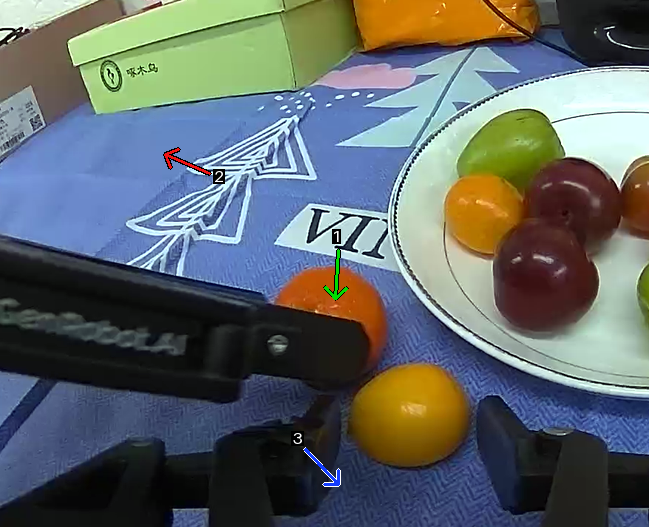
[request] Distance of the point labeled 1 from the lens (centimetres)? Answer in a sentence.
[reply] The scene depth at the point labeled 1 is 17.8 centimeters.
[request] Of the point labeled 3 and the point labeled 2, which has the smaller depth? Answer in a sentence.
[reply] Out of the point labeled 3 and the point labeled 2, closest to the camera is the point labeled 3.
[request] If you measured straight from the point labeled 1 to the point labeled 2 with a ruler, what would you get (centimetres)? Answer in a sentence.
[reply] Measured point to point, the point labeled 1 and the point labeled 2 are 25.1 centimeters apart.
